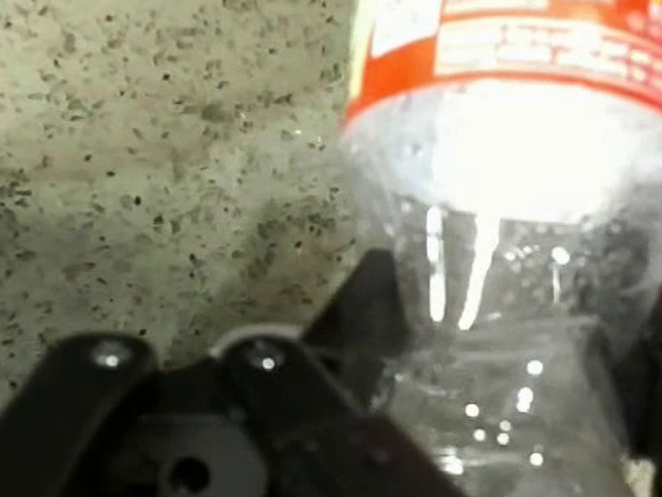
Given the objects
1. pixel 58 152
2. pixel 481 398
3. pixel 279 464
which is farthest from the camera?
pixel 58 152

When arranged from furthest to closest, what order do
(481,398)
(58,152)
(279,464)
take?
1. (58,152)
2. (481,398)
3. (279,464)

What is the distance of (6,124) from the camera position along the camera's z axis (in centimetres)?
31.6

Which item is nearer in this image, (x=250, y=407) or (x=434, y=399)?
(x=250, y=407)

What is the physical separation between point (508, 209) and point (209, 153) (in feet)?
0.65

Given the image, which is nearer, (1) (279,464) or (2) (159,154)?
(1) (279,464)

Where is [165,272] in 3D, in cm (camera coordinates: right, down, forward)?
(-5.4, 0.8, 32.6)

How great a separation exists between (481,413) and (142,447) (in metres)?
0.05

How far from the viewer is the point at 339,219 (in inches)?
13.10

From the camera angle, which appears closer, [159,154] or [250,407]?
[250,407]

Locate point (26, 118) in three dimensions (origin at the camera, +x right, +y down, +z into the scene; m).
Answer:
(-0.098, -0.042, 0.317)

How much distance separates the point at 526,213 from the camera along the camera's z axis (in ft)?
0.46

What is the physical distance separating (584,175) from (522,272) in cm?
1.6

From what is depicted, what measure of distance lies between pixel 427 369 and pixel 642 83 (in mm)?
50

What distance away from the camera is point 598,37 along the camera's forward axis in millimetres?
138

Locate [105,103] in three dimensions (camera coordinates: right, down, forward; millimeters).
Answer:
(-73, -47, 320)

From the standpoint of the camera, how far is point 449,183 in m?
0.14

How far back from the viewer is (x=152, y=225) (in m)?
0.32

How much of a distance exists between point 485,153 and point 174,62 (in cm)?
20.3

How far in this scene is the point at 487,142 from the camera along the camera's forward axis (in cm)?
14.0

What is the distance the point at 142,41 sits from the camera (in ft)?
1.05

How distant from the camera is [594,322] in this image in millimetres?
139
